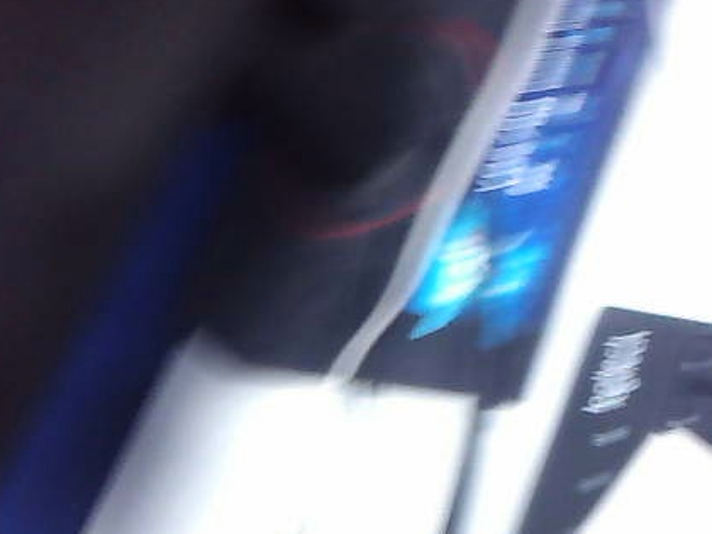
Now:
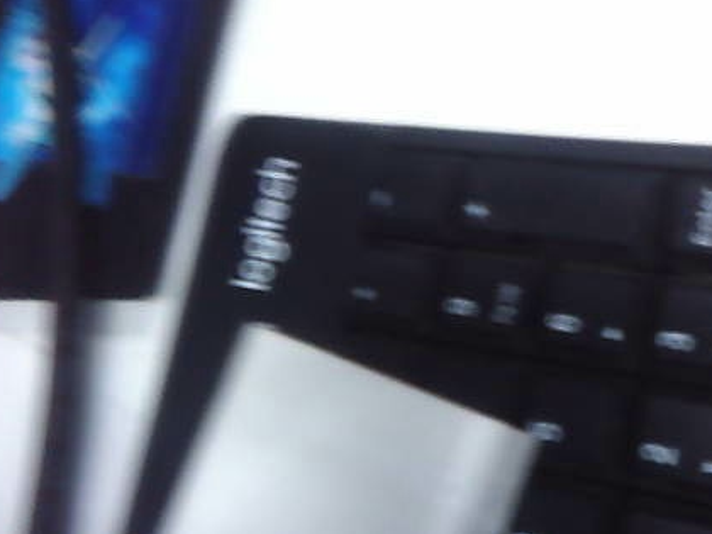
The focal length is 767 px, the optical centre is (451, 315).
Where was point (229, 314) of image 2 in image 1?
[585, 428]
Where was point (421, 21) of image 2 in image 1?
[710, 255]
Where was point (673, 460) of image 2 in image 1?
out of view
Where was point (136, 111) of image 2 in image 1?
[519, 294]
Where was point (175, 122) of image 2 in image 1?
[543, 304]
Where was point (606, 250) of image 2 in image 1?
out of view
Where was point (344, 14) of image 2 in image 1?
[657, 246]
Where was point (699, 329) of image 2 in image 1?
out of view
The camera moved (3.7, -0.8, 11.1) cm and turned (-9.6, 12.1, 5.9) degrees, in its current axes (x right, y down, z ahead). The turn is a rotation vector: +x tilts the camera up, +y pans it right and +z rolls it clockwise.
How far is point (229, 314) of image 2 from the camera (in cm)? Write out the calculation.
In image 1: (585, 428)
Lens distortion: small
Without the rotation = (585, 428) rotated by (9.6, -12.1, -5.9) degrees = (425, 292)
Disparity in x = 425 - 229 = 196 px
Pixels from centre = 425 - 451 = -26 px
Depth = (focal length * move right - pixels from centre * move ahead) / disparity = (767 * 3.7 - (-26) * 11.1) / 196 = (2837.9 - (-288.6)) / 196 = 3126.5 / 196 = 16.0 cm
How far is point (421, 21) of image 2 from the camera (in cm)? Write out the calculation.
In image 1: (710, 255)
Lens distortion: small
Without the rotation = (710, 255) rotated by (9.6, -12.1, -5.9) degrees = (530, 110)
Disparity in x = 530 - 421 = 109 px
Pixels from centre = 530 - 451 = 79 px
Depth = (focal length * move right - pixels from centre * move ahead) / disparity = (767 * 3.7 - 79 * 11.1) / 109 = (2837.9 - 876.9) / 109 = 1961 / 109 = 18.0 cm
